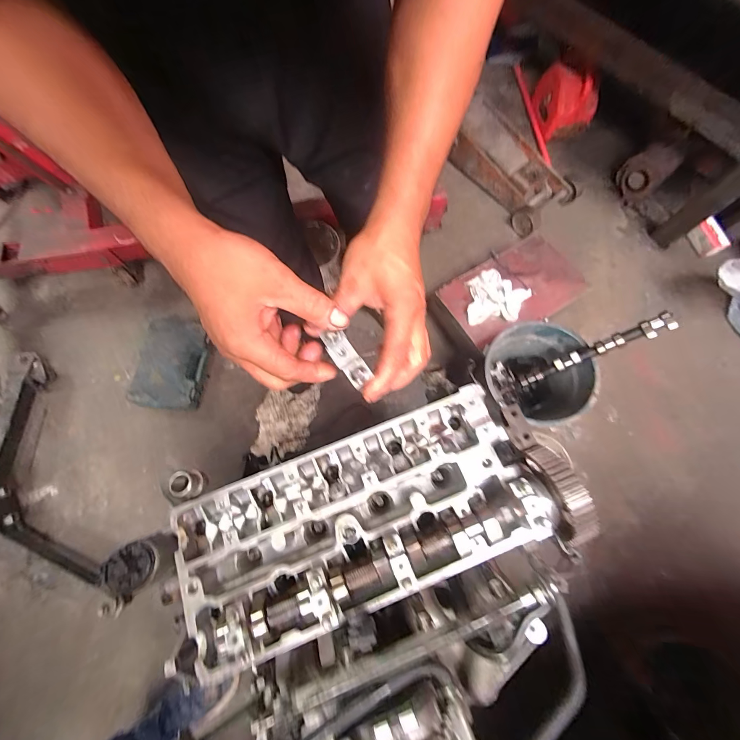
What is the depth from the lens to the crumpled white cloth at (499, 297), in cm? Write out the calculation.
Edge pixels: (469, 293), (532, 293)
True span across the line of sight: about 18.1 cm
Span in the image = 532 - 469 = 63 px
Focal length: about 330 px
Distance = focal length * true span / span in the image = 330 * 18.1 / 63 = 94.8 cm
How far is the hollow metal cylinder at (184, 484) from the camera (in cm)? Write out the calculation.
Edge pixels: (167, 484), (204, 484)
True span across the line of sight: about 4.7 cm
Span in the image = 204 - 167 = 37 px
Distance = focal length * true span / span in the image = 330 * 4.7 / 37 = 41.9 cm
